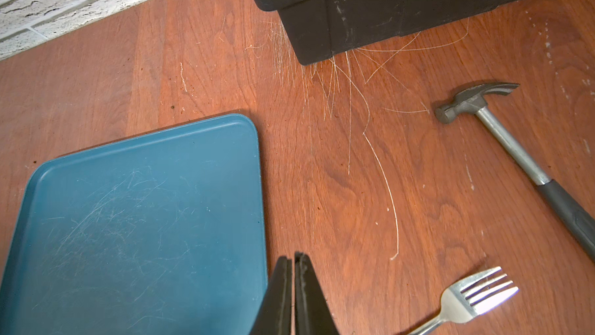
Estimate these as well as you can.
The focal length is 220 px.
tool-frame planar gripper move to the matching white-handled fork at (471, 296):
138 millimeters right; 91 millimeters down.
fingertip-to-hammer at (556, 196) distance:
215 millimeters.
sideways move to the blue tray at (137, 260):
188 millimeters left.
the matching white-handled fork at (471, 296) approach depth from the jaw tips:
44 millimeters.
